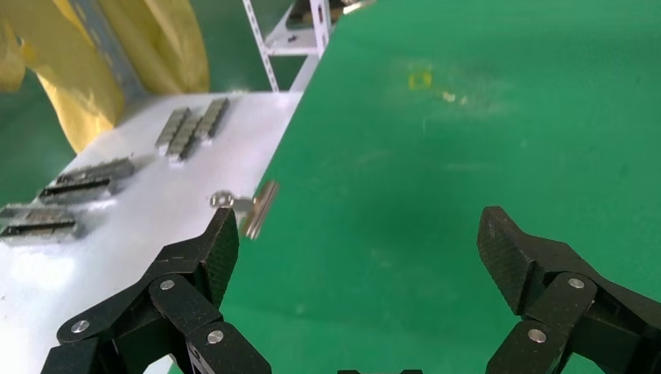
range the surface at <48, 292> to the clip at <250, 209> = 357 mm
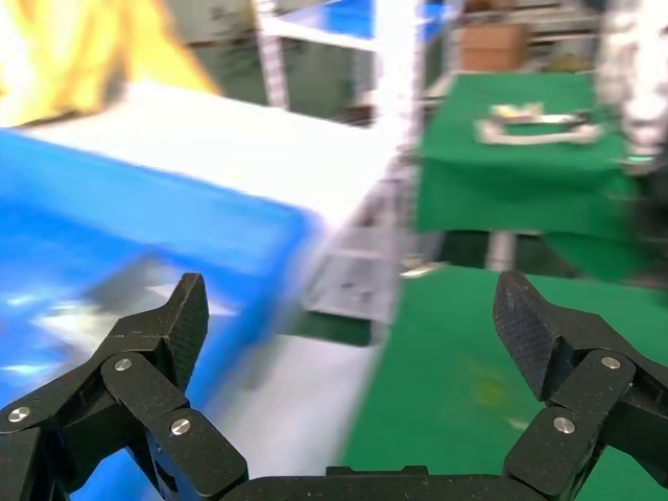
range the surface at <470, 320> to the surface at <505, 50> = 2412 mm
